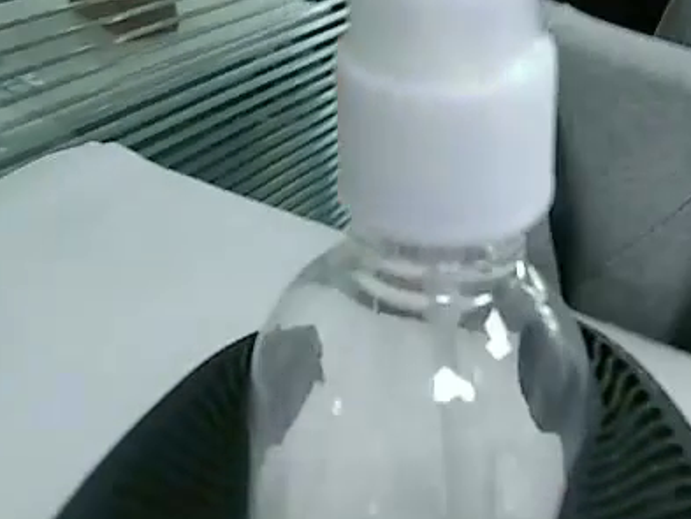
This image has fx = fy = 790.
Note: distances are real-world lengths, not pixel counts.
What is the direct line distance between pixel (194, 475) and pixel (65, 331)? Around 49.8 cm.
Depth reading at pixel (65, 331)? Around 56.4 cm.
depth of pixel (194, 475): Around 9.6 cm.
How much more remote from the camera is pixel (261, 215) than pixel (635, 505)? Around 57.8 cm.
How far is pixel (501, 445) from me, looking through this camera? Around 10.3 cm.
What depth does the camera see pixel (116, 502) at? Around 9.0 cm.
